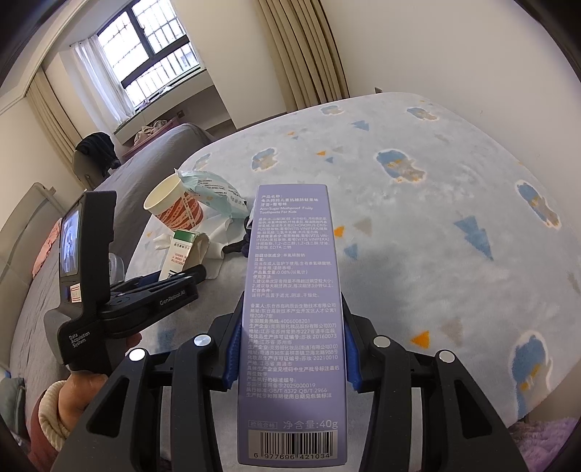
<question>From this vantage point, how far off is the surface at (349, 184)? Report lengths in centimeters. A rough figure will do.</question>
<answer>27</answer>
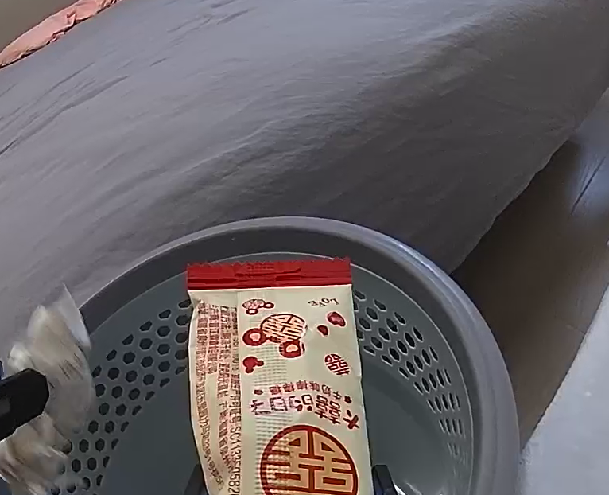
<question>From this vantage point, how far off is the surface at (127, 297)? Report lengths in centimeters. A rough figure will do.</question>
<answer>29</answer>
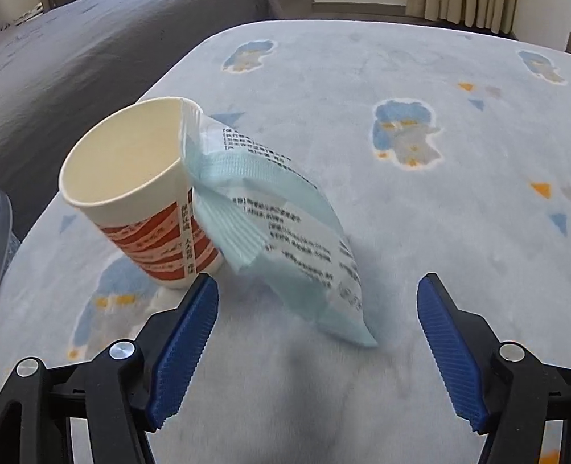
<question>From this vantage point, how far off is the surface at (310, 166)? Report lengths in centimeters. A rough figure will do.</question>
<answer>23</answer>
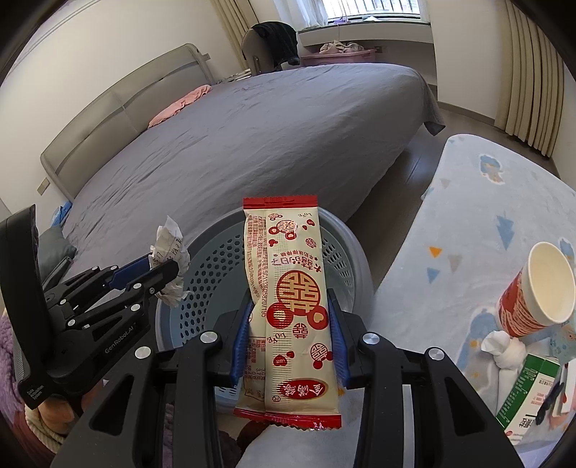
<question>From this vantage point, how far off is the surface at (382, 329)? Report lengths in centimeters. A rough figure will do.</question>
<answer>18</answer>
